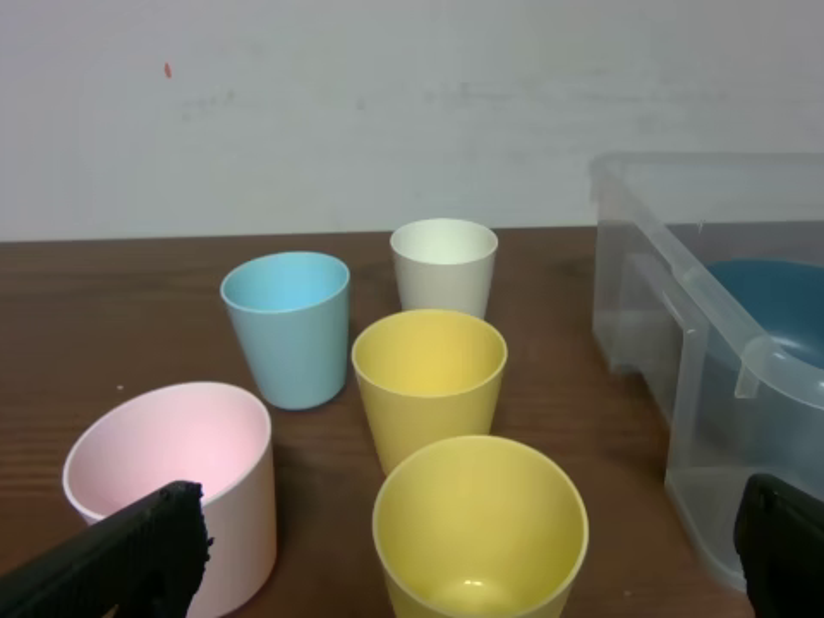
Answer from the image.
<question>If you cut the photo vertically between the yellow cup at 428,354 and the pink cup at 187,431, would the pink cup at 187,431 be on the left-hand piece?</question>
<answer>Yes</answer>
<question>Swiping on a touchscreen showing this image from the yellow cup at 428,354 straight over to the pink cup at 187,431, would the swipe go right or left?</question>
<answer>Left</answer>
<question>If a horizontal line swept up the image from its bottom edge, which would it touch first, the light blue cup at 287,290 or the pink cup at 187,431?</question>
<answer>The pink cup</answer>
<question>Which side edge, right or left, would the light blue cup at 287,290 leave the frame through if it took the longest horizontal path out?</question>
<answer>Right</answer>
